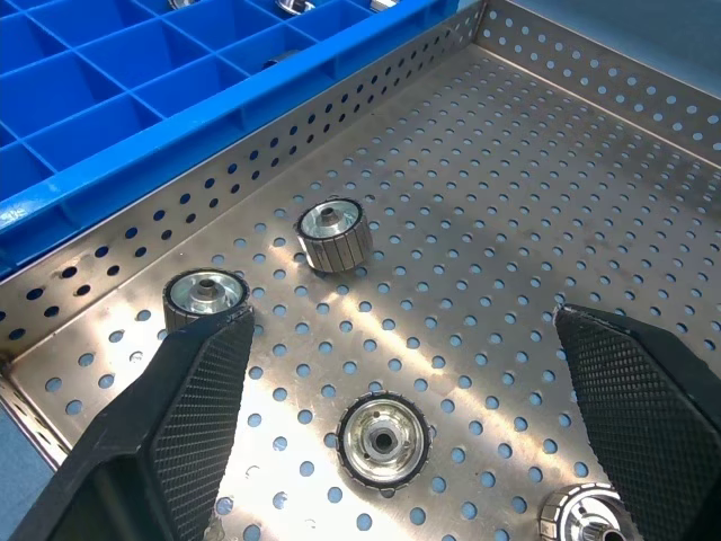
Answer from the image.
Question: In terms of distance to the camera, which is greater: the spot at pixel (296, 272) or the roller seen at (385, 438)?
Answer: the spot at pixel (296, 272)

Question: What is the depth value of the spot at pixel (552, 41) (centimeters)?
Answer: 38.6 cm

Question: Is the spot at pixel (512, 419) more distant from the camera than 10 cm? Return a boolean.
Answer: true

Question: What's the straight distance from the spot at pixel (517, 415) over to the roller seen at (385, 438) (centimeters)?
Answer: 8.2 cm

